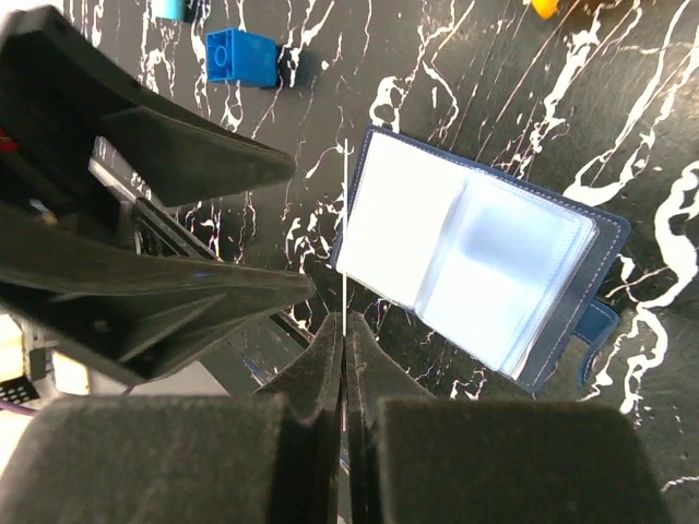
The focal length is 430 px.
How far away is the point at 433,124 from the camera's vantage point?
0.251 m

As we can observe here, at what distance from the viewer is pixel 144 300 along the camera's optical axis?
0.513 ft

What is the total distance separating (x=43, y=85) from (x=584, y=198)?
242 mm

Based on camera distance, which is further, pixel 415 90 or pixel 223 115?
pixel 223 115

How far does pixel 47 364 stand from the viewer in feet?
3.085

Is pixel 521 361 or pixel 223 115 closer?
pixel 521 361

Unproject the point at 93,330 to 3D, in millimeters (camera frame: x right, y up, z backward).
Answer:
(-93, -23, -153)

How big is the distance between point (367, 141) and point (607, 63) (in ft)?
0.457

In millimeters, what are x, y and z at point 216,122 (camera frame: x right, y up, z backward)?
(-120, 129, -384)

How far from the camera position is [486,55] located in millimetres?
225

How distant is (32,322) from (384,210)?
0.189 metres

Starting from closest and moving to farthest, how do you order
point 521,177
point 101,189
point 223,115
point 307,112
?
point 101,189
point 521,177
point 307,112
point 223,115

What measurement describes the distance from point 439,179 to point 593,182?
0.078 meters

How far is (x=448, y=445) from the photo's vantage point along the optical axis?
31 millimetres

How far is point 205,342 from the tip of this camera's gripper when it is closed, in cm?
6.7

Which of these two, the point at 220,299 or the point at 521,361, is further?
the point at 521,361

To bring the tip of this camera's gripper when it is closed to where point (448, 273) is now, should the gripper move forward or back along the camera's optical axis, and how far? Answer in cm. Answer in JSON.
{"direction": "forward", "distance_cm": 10.1}

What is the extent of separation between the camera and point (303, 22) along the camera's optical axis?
30.0 cm

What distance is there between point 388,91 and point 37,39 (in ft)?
0.588

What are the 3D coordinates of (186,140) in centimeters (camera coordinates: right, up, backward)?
(-7.6, 5.8, -19.7)

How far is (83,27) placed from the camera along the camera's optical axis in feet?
1.720

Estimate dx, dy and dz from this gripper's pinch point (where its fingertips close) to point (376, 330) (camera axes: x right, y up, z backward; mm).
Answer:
(20, -26, -158)

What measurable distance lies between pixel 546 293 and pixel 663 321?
5.1cm

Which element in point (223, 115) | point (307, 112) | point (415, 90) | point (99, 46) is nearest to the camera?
point (415, 90)

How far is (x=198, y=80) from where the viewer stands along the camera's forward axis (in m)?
0.391

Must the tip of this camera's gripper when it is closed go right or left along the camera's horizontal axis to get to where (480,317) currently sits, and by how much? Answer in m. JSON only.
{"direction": "right", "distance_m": 0.075}

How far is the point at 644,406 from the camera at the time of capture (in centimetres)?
20.5
